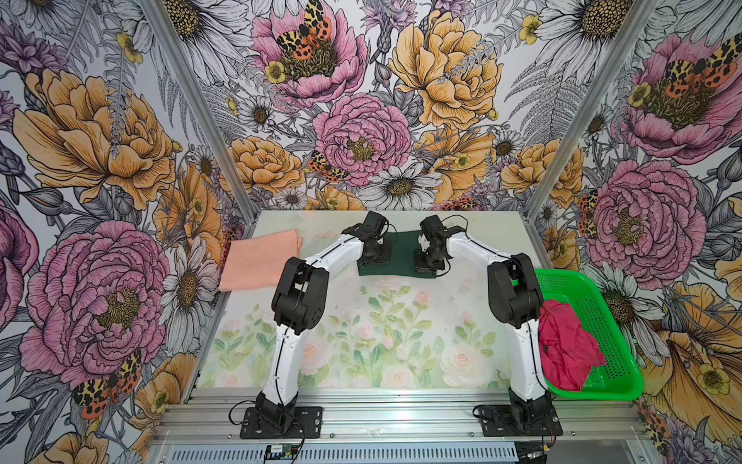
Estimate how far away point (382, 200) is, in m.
1.229
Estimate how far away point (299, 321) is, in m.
0.579
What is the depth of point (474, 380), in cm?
82.9
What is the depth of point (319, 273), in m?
0.584
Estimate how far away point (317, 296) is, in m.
0.574
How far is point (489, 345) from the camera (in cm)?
88.8
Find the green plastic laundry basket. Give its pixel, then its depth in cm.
(620, 378), 78.4 cm
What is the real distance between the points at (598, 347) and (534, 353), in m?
0.393
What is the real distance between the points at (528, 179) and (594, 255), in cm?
38.4
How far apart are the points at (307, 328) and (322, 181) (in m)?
0.705
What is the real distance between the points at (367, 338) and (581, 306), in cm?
68.7
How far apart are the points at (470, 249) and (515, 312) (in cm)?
17.1
